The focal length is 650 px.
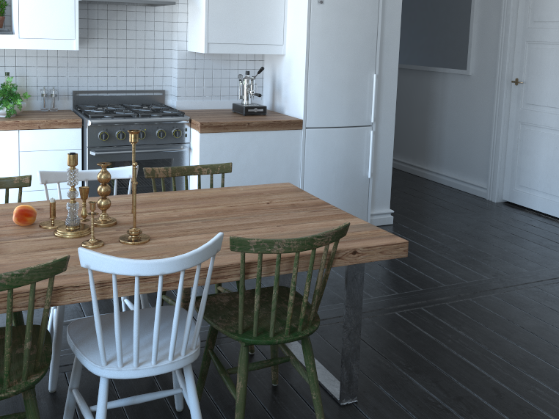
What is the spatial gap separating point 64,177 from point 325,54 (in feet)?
7.41

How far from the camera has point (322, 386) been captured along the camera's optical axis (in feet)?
9.50

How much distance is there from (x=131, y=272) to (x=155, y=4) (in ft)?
9.35

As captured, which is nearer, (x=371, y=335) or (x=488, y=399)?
(x=488, y=399)

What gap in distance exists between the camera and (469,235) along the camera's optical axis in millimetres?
5062

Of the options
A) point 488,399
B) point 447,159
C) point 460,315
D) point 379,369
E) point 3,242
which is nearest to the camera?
point 3,242

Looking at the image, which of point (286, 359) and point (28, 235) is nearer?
point (28, 235)

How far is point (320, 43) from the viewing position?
450cm

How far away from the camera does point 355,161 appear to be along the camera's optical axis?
4879mm

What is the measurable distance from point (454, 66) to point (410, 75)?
73 cm

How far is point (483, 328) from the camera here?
352 cm

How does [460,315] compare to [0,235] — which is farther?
[460,315]

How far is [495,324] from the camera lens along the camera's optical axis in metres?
3.57

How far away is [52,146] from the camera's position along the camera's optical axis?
4.22 m

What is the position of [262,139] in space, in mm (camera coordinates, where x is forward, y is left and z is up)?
(4519, 121, 494)

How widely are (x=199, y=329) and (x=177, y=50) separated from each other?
3.08 metres

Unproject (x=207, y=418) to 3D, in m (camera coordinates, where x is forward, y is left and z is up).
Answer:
(2.64, 0.28, -0.80)

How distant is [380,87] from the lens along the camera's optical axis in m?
4.92

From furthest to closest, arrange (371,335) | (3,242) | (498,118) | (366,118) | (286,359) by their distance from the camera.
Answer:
(498,118), (366,118), (371,335), (286,359), (3,242)

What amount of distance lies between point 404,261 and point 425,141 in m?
2.80

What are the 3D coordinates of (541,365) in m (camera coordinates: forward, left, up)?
(3.17, -1.21, -0.71)

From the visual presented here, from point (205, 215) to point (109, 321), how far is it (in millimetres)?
609

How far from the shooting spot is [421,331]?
345cm
